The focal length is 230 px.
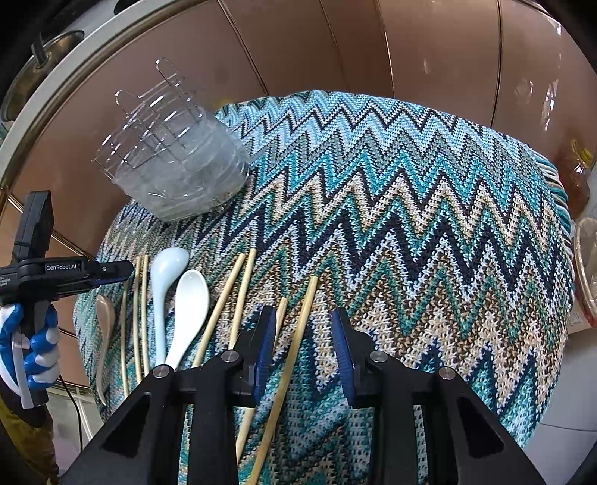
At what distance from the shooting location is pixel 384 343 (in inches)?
5.23

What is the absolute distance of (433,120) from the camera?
0.21 m

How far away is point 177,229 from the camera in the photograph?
0.27 m

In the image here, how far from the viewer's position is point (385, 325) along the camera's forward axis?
0.14 metres

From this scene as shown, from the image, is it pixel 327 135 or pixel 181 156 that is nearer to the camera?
pixel 181 156

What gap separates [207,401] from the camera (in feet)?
0.18

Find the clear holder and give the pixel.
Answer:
(175,164)

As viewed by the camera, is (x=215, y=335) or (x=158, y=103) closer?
(x=215, y=335)

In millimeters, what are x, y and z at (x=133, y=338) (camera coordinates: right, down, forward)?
(-202, 100, 204)

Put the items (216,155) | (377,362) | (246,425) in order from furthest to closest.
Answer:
(216,155) > (246,425) > (377,362)

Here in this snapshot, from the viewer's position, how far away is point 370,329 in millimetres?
141

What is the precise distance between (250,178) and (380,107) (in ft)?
0.64

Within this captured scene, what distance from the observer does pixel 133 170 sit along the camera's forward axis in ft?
0.57

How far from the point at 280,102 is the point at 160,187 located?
26.3 centimetres

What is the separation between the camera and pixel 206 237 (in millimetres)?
237

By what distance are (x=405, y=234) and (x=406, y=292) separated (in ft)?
0.15

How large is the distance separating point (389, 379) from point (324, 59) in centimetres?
69.3

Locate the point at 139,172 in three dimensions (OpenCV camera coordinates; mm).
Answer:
(-164, -81, 178)
